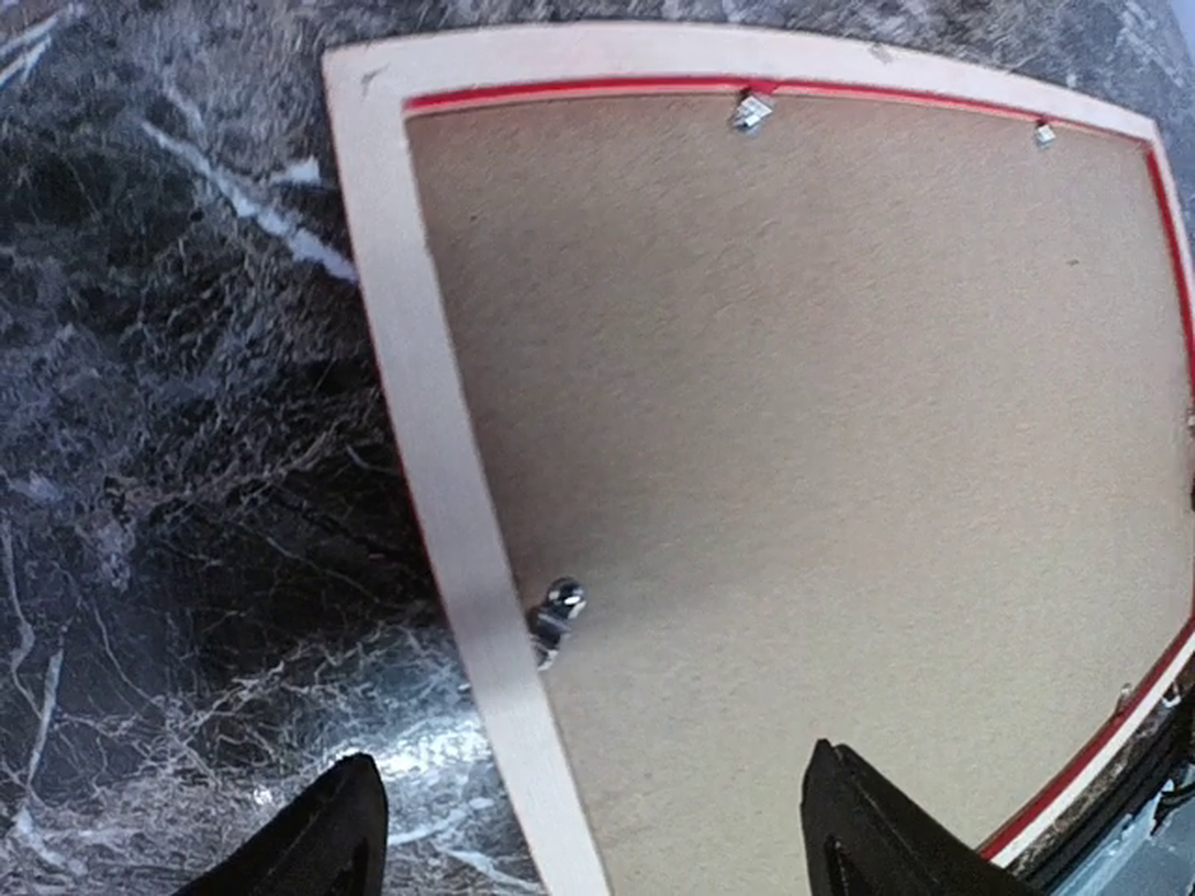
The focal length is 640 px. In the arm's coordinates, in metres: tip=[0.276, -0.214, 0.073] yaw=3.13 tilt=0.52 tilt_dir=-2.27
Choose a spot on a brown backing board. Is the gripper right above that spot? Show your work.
Brown backing board: at (828, 387)
Going straight down, the gripper lands at: (518, 682)
Offset right in the picture ≈ 0.086 m
Offset up in the picture ≈ 0.068 m
Picture right, in the arm's axes = (cos(yaw), sin(yaw)) = (cos(3.13), sin(3.13)) = (-1.000, 0.012)
Picture up, in the arm's axes = (-sin(yaw), cos(yaw)) = (-0.012, -1.000)
Move = offset right × picture right + offset up × picture up = 0.086 × (-1.000, 0.012) + 0.068 × (-0.012, -1.000) = (-0.087, -0.067) m
Goal = tip + move = (0.276, -0.214) + (-0.087, -0.067) = (0.189, -0.281) m
Distance to move = √((-0.087)² + (-0.067)²) = 0.110 m
Lined up (within 0.02 m)? 0.110 ≥ 0.02, so no
